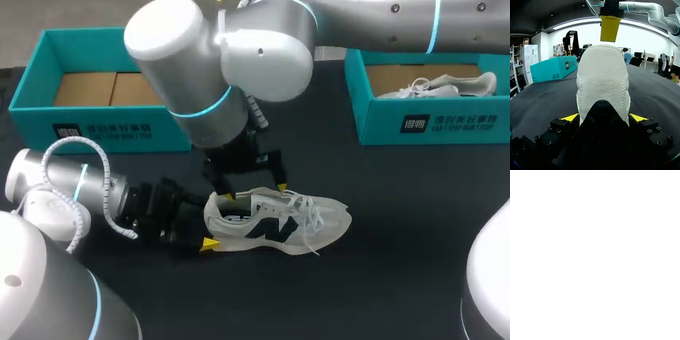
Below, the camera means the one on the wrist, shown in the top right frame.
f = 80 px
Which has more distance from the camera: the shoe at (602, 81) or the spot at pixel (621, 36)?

the spot at pixel (621, 36)

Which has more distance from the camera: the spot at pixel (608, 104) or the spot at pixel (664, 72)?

the spot at pixel (664, 72)

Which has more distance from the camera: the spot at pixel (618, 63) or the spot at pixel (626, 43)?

the spot at pixel (626, 43)

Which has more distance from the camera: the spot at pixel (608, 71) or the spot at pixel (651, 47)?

the spot at pixel (651, 47)

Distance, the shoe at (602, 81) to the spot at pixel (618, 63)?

2.6 centimetres

